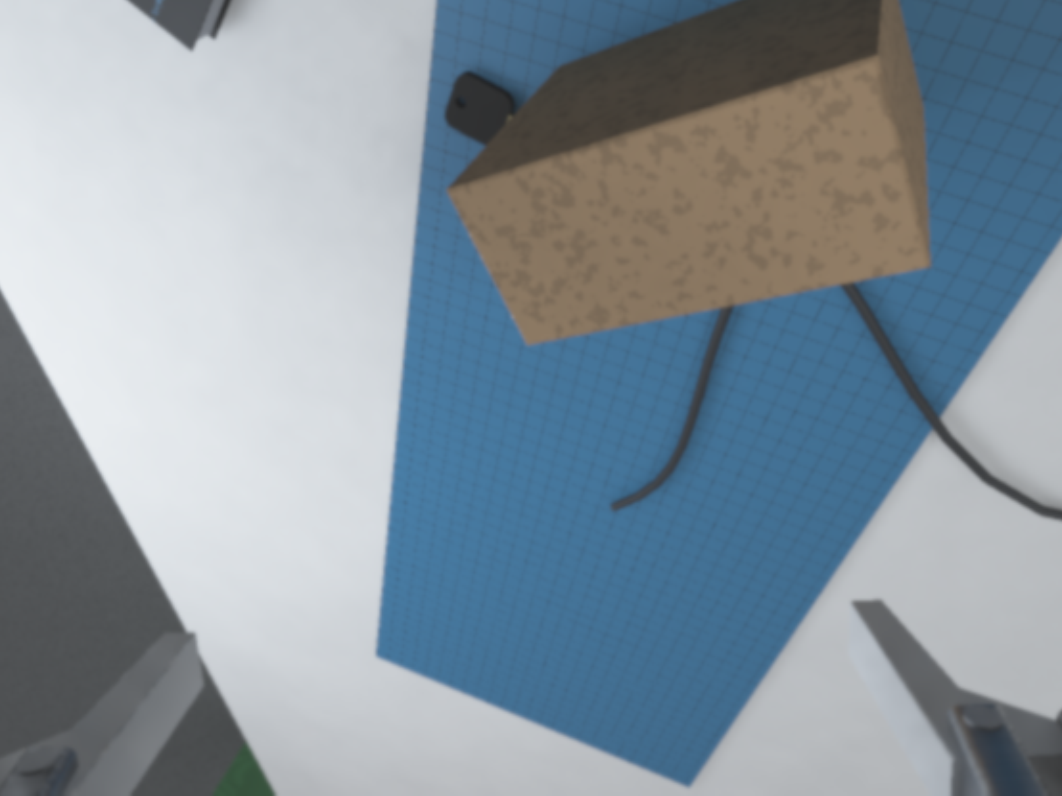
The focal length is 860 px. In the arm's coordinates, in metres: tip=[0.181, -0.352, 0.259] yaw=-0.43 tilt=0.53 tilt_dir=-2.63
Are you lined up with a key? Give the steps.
Key: at (478, 108)
Where the gripper would land: (713, 166)
Error right in the picture ≈ -0.082 m
Error up in the picture ≈ 0.015 m
Picture right, in the arm's axes = (cos(yaw), sin(yaw)) = (cos(-0.43), sin(-0.43)) = (0.909, -0.417)
Picture up, in the arm's axes = (-sin(yaw), cos(yaw)) = (0.417, 0.909)
Move = error right × picture right + error up × picture up = -0.082 × (0.909, -0.417) + 0.015 × (0.417, 0.909) = (-0.068, 0.048) m
New position = tip + move = (0.181, -0.352) + (-0.068, 0.048) = (0.113, -0.304) m
Distance to move = √((-0.068)² + 0.048²) = 0.083 m
Lined up (within 0.02 m)? 0.083 ≥ 0.02, so no
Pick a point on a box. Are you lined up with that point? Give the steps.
Box: at (712, 162)
Where the gripper would land: (713, 166)
Error right in the picture ≈ 0.012 m
Error up in the picture ≈ 0.045 m
Picture right, in the arm's axes = (cos(yaw), sin(yaw)) = (cos(-0.43), sin(-0.43)) = (0.909, -0.417)
Picture up, in the arm's axes = (-sin(yaw), cos(yaw)) = (0.417, 0.909)
Move = error right × picture right + error up × picture up = 0.012 × (0.909, -0.417) + 0.045 × (0.417, 0.909) = (0.030, 0.036) m
New position = tip + move = (0.181, -0.352) + (0.030, 0.036) = (0.211, -0.316) m
Distance to move = √(0.030² + 0.036²) = 0.047 m
Lined up (within 0.02 m)? 0.047 ≥ 0.02, so no
